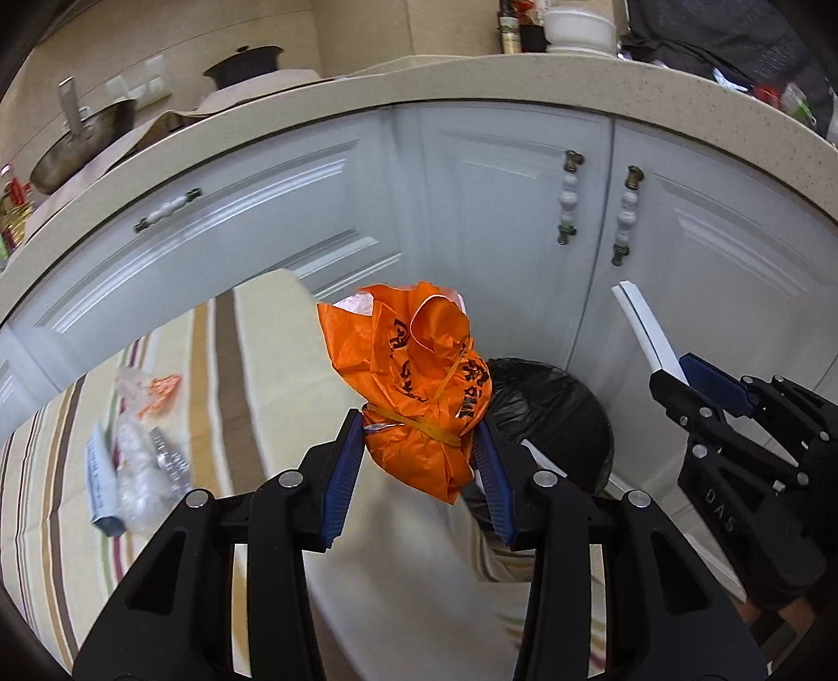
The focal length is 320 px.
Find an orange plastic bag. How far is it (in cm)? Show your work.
Pixel: (408, 355)
Endpoints: (362, 412), (485, 364)
Span in the image = √((485 − 362)² + (412 − 364)²) = 132 px
True span ≈ 4.7 cm
Distance from the camera = focal length × true span / span in the image = 320 × 4.7 / 132 = 11.4 cm
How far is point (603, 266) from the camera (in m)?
0.35
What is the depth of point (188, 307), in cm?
43.6
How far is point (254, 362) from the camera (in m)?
0.25
